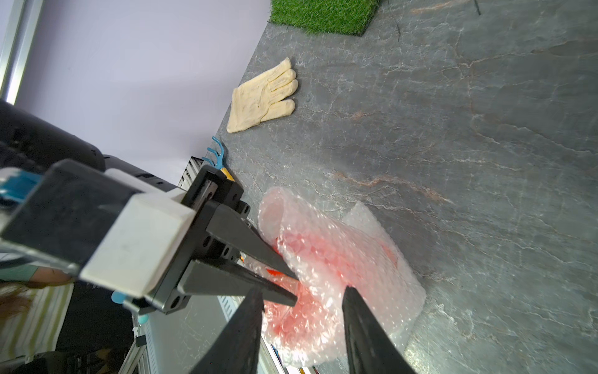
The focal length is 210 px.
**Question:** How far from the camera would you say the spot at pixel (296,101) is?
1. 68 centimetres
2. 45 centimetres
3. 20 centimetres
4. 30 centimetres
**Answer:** 2

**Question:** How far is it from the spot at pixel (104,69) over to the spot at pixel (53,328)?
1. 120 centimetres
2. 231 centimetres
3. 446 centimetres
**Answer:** 1

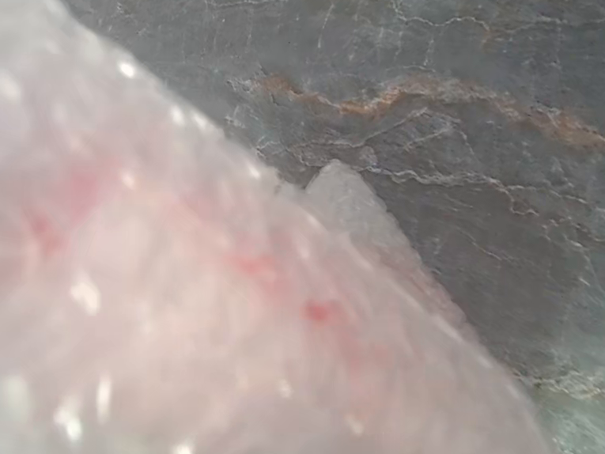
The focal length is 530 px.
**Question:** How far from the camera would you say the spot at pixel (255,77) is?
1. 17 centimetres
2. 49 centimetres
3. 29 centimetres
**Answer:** 3

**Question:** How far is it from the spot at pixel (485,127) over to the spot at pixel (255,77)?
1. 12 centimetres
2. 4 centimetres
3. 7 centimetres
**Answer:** 1

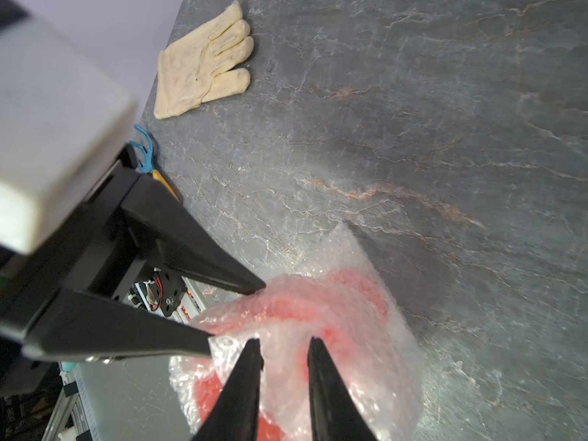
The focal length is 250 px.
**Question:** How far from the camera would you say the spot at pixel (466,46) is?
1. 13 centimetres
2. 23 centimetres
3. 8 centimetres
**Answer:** 2

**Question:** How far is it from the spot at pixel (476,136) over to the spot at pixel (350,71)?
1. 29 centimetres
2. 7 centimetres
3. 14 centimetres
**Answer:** 3

